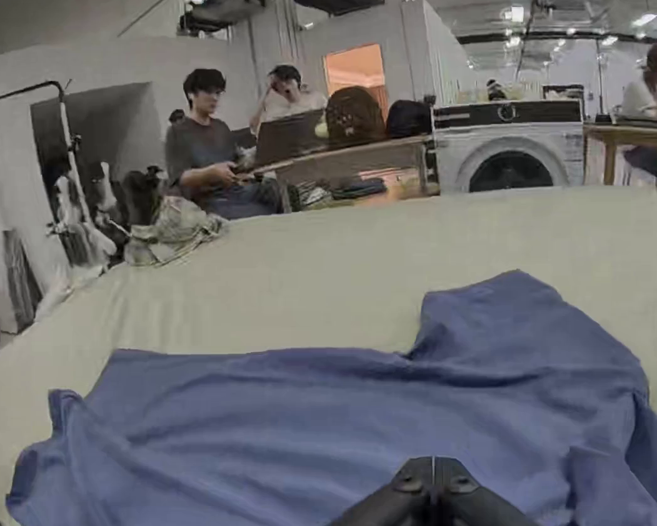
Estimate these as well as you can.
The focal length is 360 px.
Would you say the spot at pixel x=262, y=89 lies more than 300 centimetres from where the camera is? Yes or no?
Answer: yes
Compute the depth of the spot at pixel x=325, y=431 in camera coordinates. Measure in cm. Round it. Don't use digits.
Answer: twenty-six centimetres
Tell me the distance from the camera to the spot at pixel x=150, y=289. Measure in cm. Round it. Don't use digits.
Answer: seventy-nine centimetres
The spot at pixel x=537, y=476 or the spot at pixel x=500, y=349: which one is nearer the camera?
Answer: the spot at pixel x=537, y=476
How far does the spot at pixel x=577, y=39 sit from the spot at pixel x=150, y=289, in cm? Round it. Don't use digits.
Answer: eight hundred forty-one centimetres
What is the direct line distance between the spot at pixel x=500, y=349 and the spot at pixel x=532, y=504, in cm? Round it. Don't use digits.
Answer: fifteen centimetres
